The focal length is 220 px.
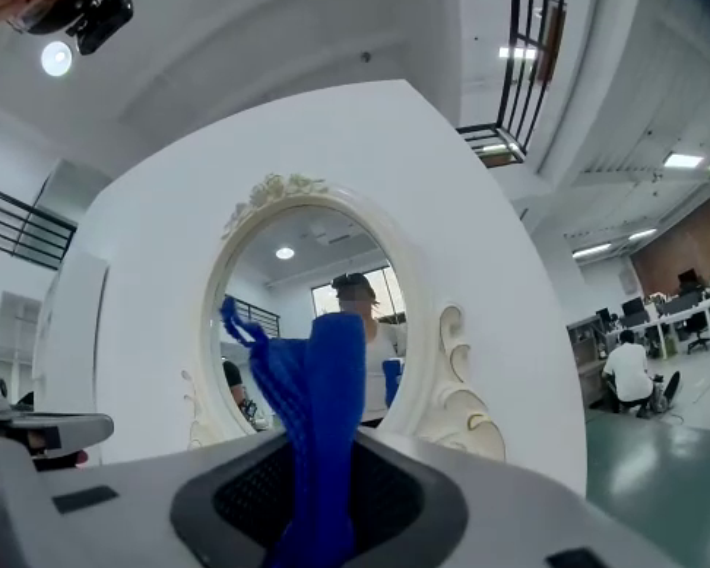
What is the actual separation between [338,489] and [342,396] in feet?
0.127

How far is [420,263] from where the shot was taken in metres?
0.378

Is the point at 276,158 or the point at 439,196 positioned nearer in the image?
the point at 439,196

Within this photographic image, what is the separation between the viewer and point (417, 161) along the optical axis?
0.495 meters

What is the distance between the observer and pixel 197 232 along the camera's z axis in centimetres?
57.2

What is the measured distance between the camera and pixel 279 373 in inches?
3.50

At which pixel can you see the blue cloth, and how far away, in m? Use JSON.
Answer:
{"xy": [314, 446], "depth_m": 0.071}

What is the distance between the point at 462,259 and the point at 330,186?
309mm

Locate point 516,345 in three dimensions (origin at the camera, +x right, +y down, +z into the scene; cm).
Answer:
(26.4, 9.1, 31.3)

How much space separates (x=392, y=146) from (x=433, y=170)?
0.131 meters

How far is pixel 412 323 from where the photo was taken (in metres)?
0.341

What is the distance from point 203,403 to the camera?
0.367 m

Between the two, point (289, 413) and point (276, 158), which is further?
point (276, 158)

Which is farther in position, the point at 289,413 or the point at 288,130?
the point at 288,130

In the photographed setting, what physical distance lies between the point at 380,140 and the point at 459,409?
0.624 meters

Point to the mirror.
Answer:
[306,320]

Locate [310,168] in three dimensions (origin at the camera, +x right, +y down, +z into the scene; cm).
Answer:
(-11.1, -30.6, 54.9)

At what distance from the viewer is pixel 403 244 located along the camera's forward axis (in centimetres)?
39.0

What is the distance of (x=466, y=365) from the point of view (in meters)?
0.310
